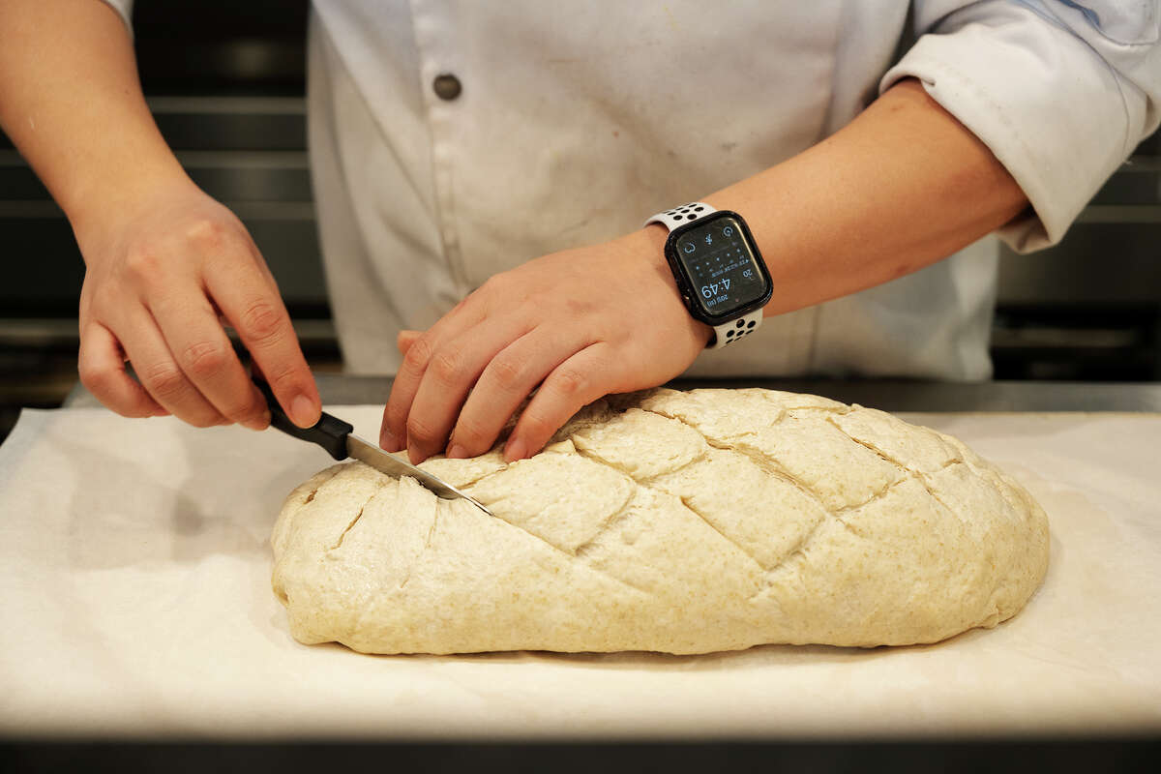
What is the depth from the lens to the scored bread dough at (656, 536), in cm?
81.8
